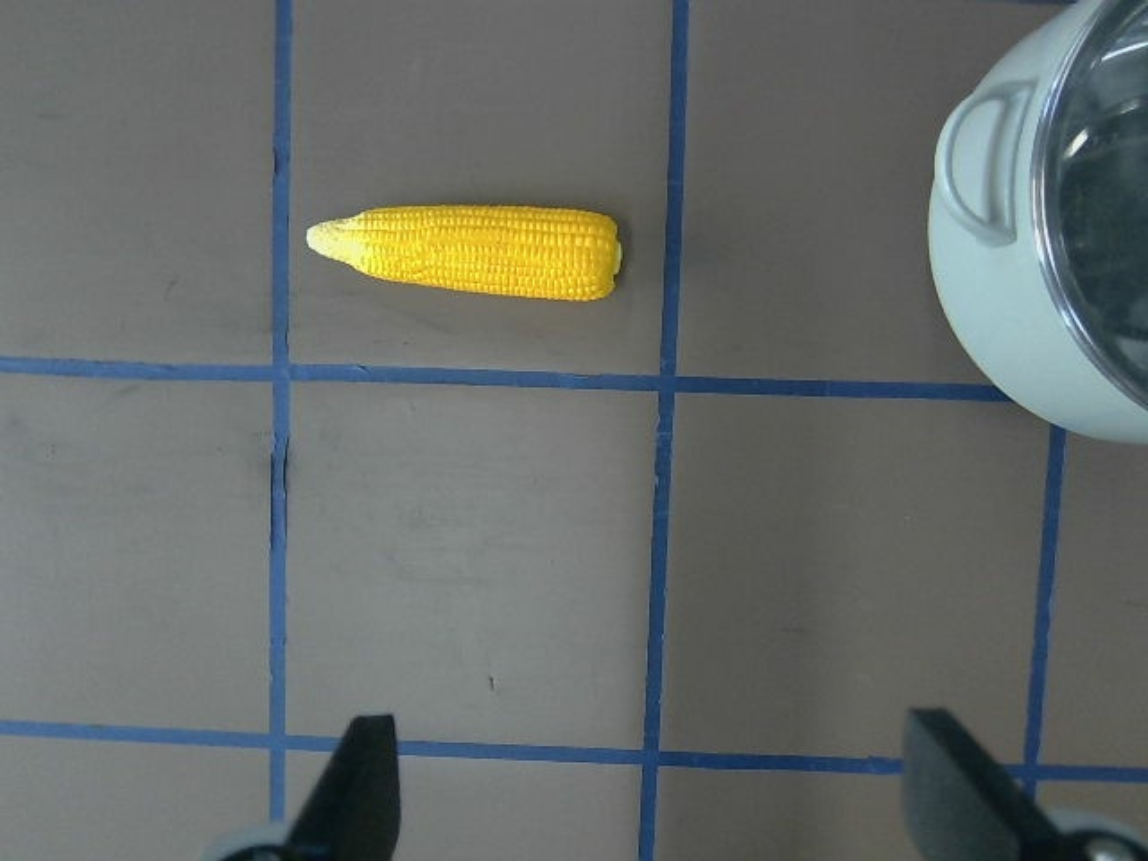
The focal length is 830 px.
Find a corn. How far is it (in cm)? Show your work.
Pixel: (531, 252)
Opposite edges: (307, 235), (620, 258)
Apparent span = √((620 - 307)² + (258 - 235)²) = 314 px
Physical span ≈ 18.4 cm
Depth = focal length × physical span / apparent span = 830 × 18.4 / 314 = 48.6 cm
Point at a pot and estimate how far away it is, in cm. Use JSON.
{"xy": [1037, 207], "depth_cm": 36.8}
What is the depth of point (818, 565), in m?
0.516
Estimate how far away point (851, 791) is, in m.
0.526
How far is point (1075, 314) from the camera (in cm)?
37.1
